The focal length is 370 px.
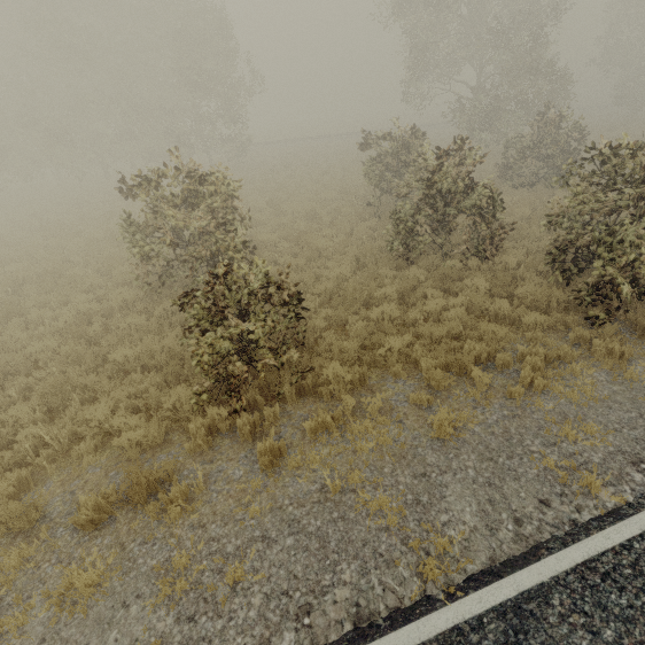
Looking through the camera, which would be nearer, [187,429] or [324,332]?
[187,429]

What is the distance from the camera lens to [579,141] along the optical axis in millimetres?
15496

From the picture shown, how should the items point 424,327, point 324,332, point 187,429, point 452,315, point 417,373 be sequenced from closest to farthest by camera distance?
point 187,429, point 417,373, point 424,327, point 452,315, point 324,332

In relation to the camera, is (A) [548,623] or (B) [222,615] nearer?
(A) [548,623]

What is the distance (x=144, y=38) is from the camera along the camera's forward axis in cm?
2432

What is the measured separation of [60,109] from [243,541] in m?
34.5

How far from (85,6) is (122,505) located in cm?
3266

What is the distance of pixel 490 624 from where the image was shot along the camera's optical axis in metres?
3.53

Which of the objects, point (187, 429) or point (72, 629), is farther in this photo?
point (187, 429)

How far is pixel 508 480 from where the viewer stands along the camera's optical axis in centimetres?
490

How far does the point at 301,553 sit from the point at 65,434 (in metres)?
4.69

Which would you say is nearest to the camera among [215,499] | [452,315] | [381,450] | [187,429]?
[215,499]

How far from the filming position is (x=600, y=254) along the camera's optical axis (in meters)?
6.76

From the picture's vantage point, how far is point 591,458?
5013 millimetres

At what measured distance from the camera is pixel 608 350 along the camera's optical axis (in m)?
6.61

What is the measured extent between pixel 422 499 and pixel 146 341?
6418mm

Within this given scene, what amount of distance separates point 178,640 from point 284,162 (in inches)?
1150

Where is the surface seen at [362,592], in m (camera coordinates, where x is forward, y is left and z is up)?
(4.02, -0.44, -2.89)

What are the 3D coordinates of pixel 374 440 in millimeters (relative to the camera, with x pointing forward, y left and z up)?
(5719, -823, -1809)

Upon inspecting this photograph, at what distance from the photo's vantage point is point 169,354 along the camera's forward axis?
27.0 feet

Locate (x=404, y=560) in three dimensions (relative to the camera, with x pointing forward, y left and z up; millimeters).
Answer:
(4239, -947, -2707)

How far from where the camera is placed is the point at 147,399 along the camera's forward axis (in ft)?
23.1

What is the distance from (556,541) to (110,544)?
5.38 meters
